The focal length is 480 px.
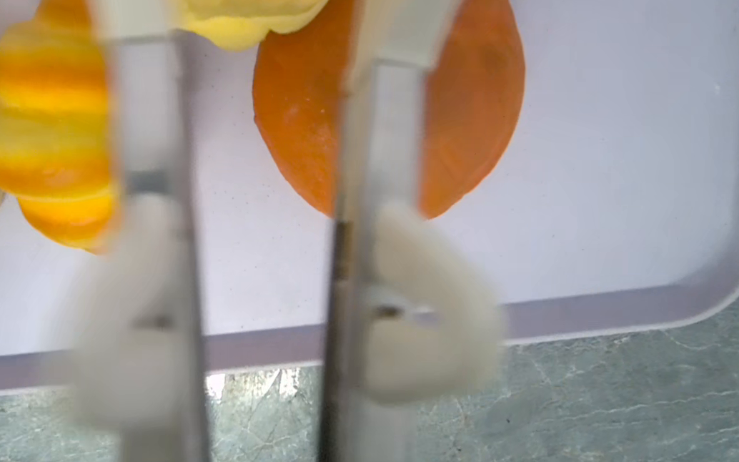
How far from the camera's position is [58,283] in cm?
19.1

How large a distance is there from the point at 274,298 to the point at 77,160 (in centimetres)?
10.4

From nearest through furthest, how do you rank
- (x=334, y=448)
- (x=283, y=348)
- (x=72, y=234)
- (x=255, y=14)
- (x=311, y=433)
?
(x=334, y=448) → (x=255, y=14) → (x=72, y=234) → (x=283, y=348) → (x=311, y=433)

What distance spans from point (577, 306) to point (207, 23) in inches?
7.52

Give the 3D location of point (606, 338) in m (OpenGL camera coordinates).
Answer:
(0.100, -0.043, -0.248)

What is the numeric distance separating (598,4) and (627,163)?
0.061 meters

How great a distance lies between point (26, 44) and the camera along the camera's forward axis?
4.91 inches

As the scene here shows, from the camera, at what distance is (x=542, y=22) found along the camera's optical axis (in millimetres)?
197

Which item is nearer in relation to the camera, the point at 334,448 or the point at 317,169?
the point at 334,448

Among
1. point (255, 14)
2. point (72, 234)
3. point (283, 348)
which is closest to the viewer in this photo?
point (255, 14)

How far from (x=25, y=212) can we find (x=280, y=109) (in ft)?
0.305

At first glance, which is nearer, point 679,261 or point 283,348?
point 283,348

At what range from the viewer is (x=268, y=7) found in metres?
0.118

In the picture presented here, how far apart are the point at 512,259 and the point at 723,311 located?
0.324 ft

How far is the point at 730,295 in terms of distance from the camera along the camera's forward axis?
0.232m

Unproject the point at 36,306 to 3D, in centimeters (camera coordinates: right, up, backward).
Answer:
(-14.9, -3.3, -19.2)

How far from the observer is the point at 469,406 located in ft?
0.810

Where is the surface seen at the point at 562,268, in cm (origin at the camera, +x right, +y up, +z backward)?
(7.8, -1.3, -23.0)

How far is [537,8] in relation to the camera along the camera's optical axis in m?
0.195

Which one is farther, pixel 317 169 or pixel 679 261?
pixel 679 261

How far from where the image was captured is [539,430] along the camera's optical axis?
0.844 ft

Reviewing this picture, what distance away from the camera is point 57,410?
211mm
